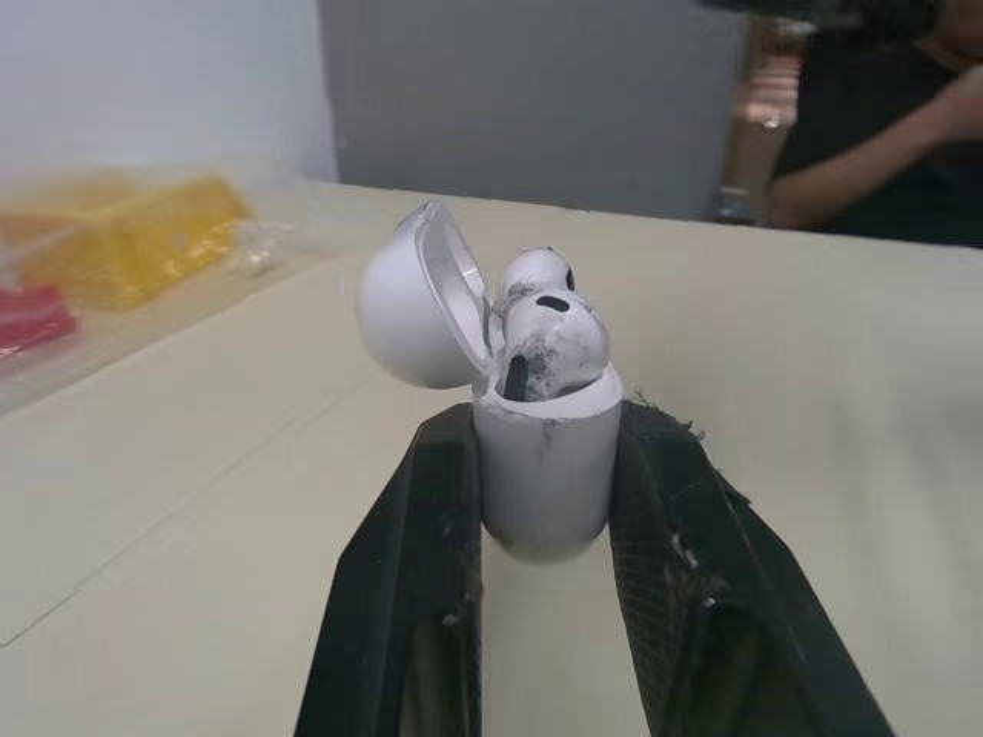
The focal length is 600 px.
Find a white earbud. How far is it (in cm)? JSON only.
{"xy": [555, 356], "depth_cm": 7.6}
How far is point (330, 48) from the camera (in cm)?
80.3
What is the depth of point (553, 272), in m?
0.092
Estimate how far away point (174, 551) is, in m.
0.233
